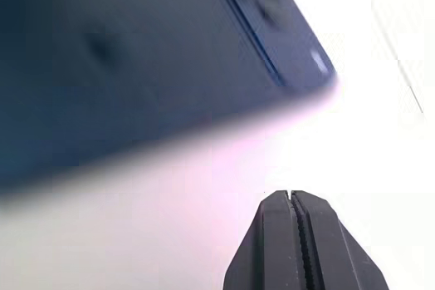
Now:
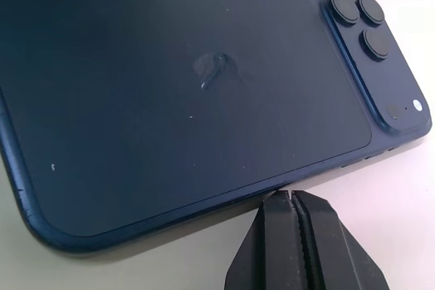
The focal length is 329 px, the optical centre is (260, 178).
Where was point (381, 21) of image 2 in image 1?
out of view
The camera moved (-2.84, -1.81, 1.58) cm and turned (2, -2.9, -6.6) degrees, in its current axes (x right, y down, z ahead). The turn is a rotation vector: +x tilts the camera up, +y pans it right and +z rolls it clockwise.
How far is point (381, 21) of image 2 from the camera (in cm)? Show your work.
Match in image 1: out of view, so can't triangulate
Estimated depth ≈ 15.1 cm
